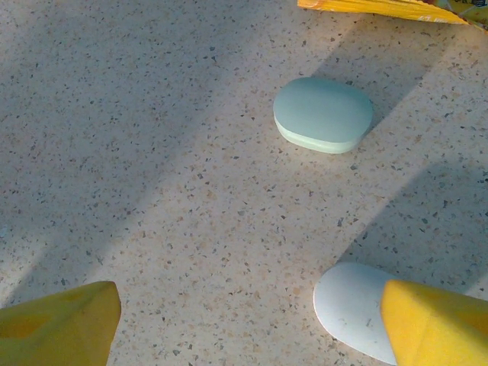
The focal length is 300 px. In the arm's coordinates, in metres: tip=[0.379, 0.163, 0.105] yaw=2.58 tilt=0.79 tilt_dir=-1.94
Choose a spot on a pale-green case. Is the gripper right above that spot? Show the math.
Pale-green case: at (323, 114)
Going straight down, the gripper lands at: (278, 289)
Offset right in the picture ≈ 0.033 m
Offset up in the picture ≈ 0.099 m
Picture right, in the arm's axes = (cos(yaw), sin(yaw)) = (cos(2.58), sin(2.58)) = (-0.846, 0.533)
Picture up, in the arm's axes = (-sin(yaw), cos(yaw)) = (-0.533, -0.846)
Move = offset right · picture right + offset up · picture up = 0.033 · (-0.846, 0.533) + 0.099 · (-0.533, -0.846) = (-0.081, -0.066) m
Goal = tip + move = (0.379, 0.163) + (-0.081, -0.066) = (0.298, 0.097) m
Length of the move = √((-0.081)² + (-0.066)²) = 0.104 m
Lined up (within 0.02 m)? 0.104 ≥ 0.02, so no
